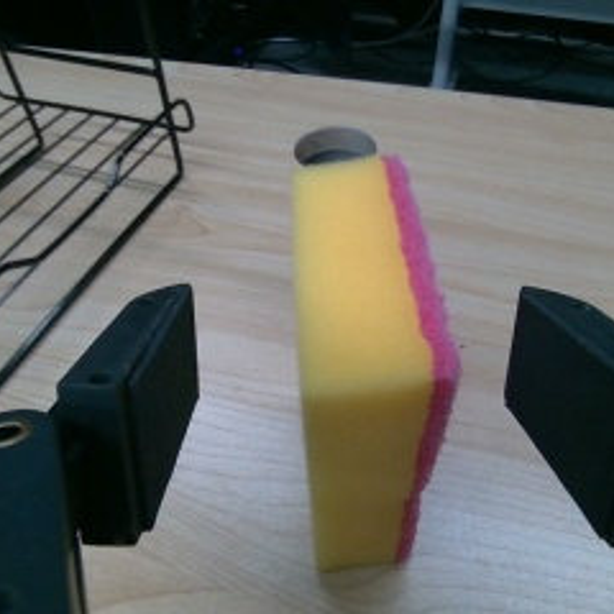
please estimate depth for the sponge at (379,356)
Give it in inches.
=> approx. 4.0 in
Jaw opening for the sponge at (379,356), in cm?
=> approx. 2.9 cm
